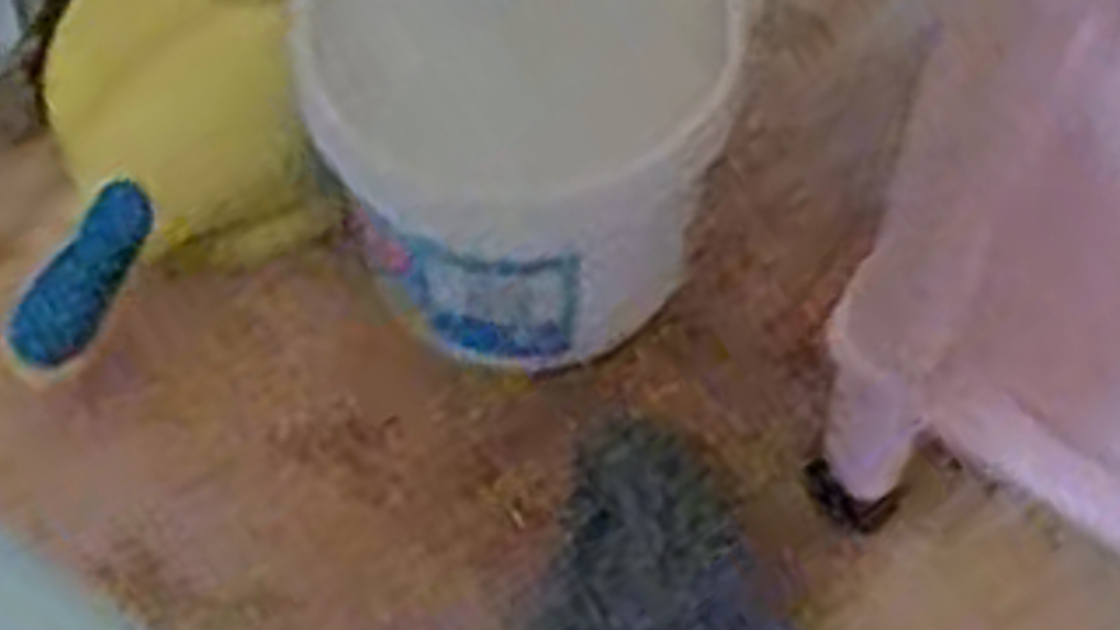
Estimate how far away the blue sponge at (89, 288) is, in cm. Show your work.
Opposite edges: (137, 183), (25, 369)
True size: about 6.6 cm
Size in pixels = sqrt((137 - 25)^2 + (369 - 183)^2) = 217 px
Focal length: about 2060 px
Depth = focal length * true size / size in pixels = 2060 * 6.6 / 217 = 62.7 cm
